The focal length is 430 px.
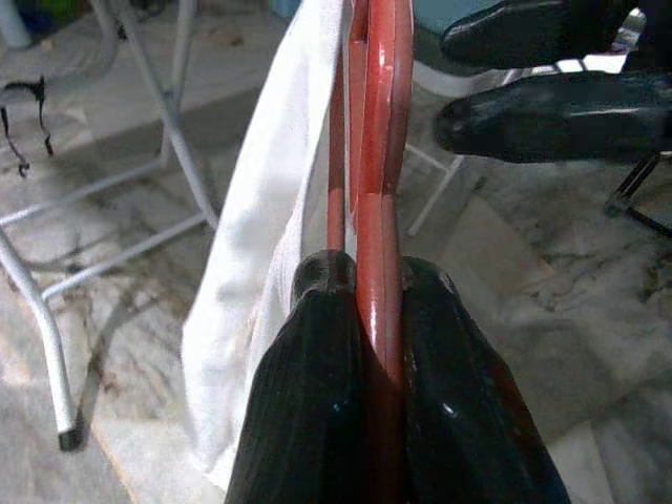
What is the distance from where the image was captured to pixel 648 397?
0.907 metres

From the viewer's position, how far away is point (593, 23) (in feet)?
0.490

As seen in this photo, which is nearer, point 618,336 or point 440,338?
point 440,338

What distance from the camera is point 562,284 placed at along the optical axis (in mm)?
1094

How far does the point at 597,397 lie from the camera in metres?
0.891

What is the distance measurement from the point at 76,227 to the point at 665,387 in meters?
1.396

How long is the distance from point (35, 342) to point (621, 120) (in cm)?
98.3

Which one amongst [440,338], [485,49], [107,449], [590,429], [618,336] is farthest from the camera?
[618,336]

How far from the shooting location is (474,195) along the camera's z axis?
4.256 ft

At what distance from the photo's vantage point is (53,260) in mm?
931

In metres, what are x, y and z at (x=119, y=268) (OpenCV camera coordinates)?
(-0.488, 0.035, 0.940)

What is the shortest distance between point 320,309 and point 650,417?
43.40 inches

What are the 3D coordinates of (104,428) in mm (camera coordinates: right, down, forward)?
(-405, 306, 729)

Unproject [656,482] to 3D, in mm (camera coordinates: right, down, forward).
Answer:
(620, 445, 813)

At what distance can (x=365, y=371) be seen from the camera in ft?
0.214

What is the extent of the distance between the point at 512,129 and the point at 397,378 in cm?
10.0

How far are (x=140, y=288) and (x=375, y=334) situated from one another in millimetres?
956

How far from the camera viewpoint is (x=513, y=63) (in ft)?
0.523

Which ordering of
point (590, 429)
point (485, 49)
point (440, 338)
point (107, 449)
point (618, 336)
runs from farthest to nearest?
point (618, 336)
point (590, 429)
point (107, 449)
point (485, 49)
point (440, 338)

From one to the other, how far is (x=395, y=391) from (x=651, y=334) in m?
1.233

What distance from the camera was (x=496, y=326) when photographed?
3.189ft

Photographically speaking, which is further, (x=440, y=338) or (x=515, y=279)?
(x=515, y=279)

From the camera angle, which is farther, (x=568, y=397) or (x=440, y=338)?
(x=568, y=397)
